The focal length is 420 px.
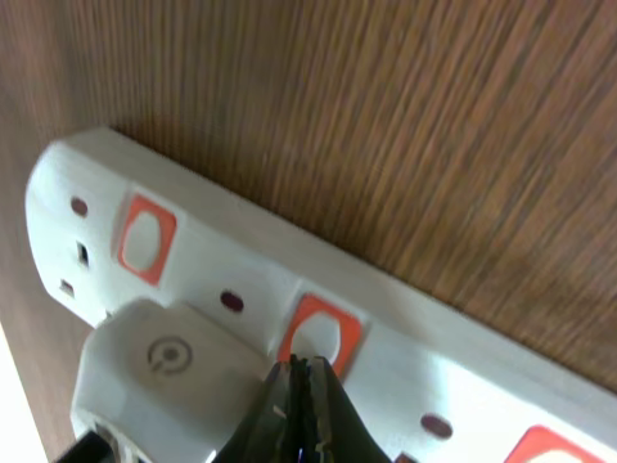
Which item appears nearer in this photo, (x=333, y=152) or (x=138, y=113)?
(x=333, y=152)

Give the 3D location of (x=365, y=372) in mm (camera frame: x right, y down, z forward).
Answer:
(13, 32, 95)

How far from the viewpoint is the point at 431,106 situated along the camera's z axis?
8.5 centimetres

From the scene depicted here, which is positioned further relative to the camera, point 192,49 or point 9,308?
point 9,308

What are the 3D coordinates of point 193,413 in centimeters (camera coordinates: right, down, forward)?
(-2.3, 3.6, 8.2)

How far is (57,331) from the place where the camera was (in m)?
0.236

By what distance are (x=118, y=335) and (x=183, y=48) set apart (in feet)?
0.238

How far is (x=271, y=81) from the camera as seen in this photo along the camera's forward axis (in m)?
0.099

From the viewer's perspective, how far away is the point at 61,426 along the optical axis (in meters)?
0.324

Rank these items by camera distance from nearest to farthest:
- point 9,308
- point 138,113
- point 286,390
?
point 286,390
point 138,113
point 9,308

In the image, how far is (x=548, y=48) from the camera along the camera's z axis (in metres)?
0.072

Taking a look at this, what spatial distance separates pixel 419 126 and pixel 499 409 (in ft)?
0.199

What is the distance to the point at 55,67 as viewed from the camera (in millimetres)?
133

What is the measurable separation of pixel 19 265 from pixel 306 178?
0.193 m

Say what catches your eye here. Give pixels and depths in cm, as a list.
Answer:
- white adapter [156,367]: 8.7 cm

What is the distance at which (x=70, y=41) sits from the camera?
125mm

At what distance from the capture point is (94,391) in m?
0.087

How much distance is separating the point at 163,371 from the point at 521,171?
83 mm
